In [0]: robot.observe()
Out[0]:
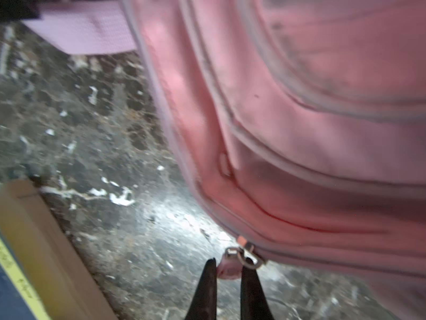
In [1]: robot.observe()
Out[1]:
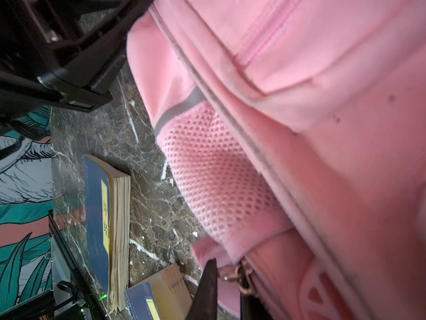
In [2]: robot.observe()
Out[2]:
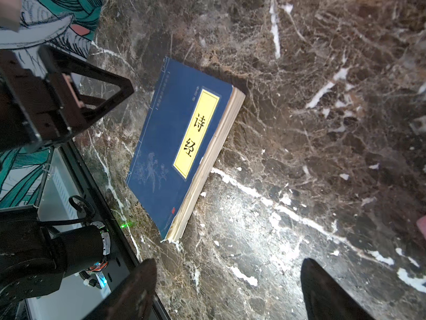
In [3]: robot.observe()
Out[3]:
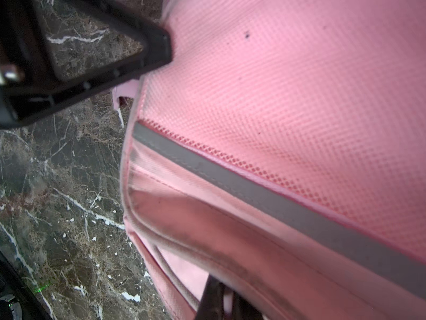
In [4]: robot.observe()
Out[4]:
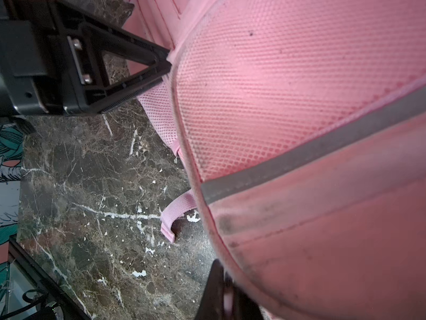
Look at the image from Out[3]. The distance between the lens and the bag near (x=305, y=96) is 6.4 cm.
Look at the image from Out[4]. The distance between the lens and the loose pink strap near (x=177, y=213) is 23.3 cm.
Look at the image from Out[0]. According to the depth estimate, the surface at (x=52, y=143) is 15.9 cm from the camera.
